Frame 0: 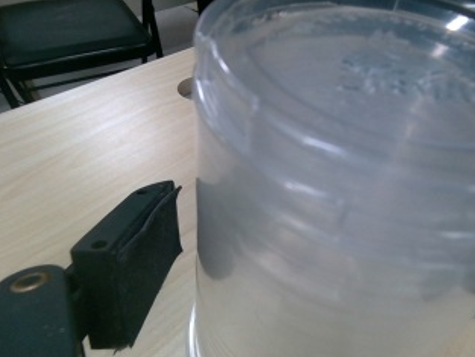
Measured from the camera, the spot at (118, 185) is 273 millimetres away.
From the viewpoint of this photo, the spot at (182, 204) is 261 millimetres away.
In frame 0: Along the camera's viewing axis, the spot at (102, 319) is 68 millimetres out.
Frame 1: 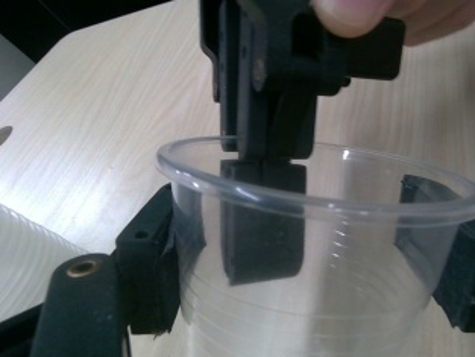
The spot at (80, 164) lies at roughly 309 millimetres from the camera.
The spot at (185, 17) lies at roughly 420 millimetres from the camera.
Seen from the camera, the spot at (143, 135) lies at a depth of 295 millimetres.
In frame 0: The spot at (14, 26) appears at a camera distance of 964 millimetres.
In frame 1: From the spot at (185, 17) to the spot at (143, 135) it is 208 millimetres.
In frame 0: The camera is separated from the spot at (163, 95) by 363 millimetres.
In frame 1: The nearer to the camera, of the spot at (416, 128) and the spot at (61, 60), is the spot at (416, 128).
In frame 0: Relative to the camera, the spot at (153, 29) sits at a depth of 1024 millimetres.
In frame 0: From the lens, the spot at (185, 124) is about 328 millimetres away.
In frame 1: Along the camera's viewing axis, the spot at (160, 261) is 68 millimetres out.
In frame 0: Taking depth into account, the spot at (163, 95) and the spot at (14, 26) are 867 millimetres apart.
